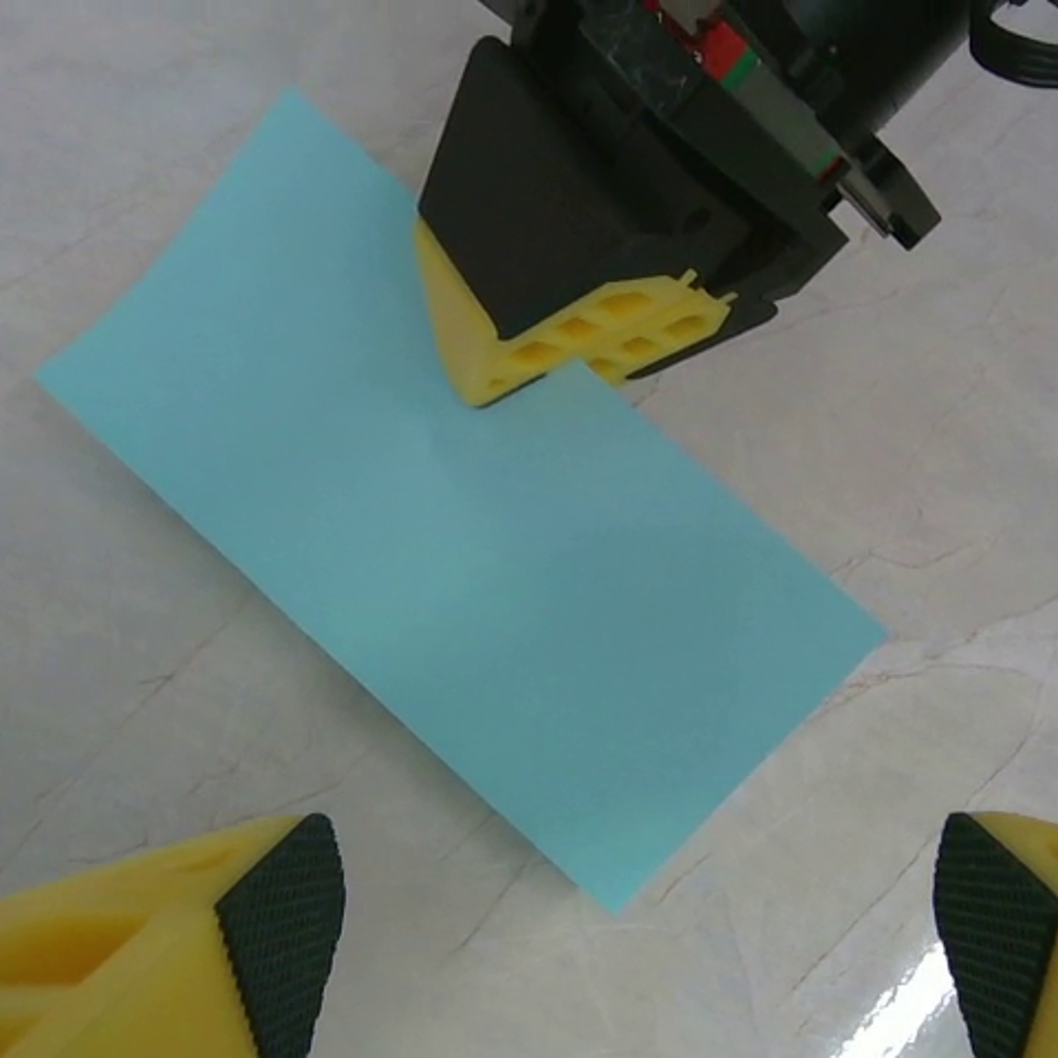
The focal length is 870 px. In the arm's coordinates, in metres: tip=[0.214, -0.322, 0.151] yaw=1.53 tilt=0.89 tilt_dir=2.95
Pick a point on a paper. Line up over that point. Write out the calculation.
Paper: at (541, 585)
Spot straight below the gripper: (537, 895)
Error right in the picture ≈ -0.006 m
Error up in the picture ≈ 0.062 m
Picture right, in the arm's axes = (cos(yaw), sin(yaw)) = (cos(1.53), sin(1.53)) = (0.041, 0.999)
Picture up, in the arm's axes = (-sin(yaw), cos(yaw)) = (-0.999, 0.041)
Move = error right × picture right + error up × picture up = -0.006 × (0.041, 0.999) + 0.062 × (-0.999, 0.041) = (-0.062, -0.003) m
Target = tip + move = (0.214, -0.322) + (-0.062, -0.003) = (0.152, -0.325) m
Distance to move = √((-0.062)² + (-0.003)²) = 0.062 m
Already lined up (within 0.02 m)? 0.062 ≥ 0.02, so no
